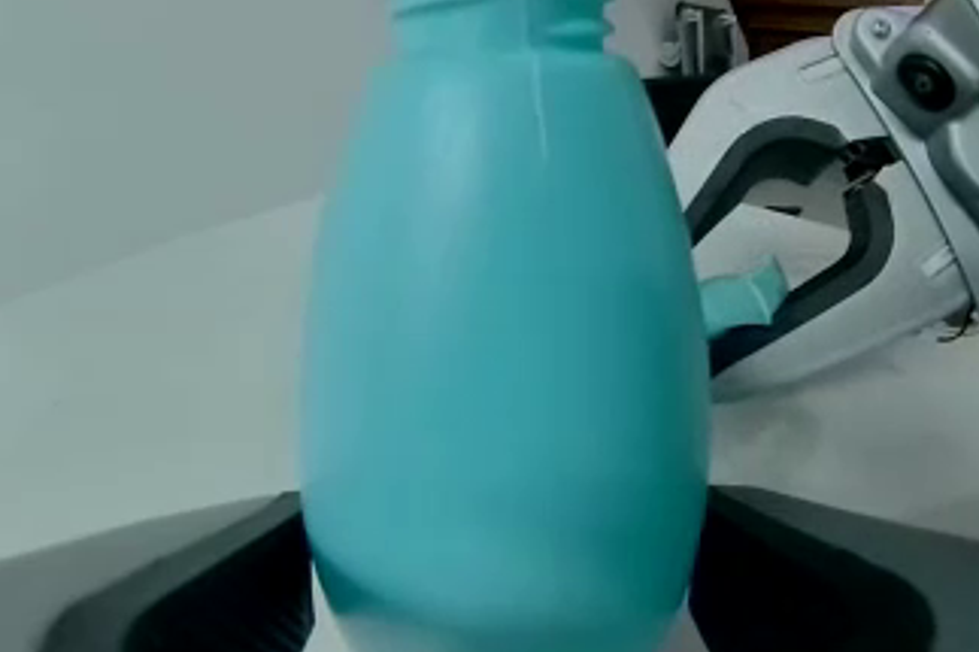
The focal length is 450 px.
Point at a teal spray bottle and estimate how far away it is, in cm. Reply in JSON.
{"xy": [507, 332], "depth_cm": 5.4}
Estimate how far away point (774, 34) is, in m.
2.594
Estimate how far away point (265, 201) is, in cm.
104.1
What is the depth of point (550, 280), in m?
0.054
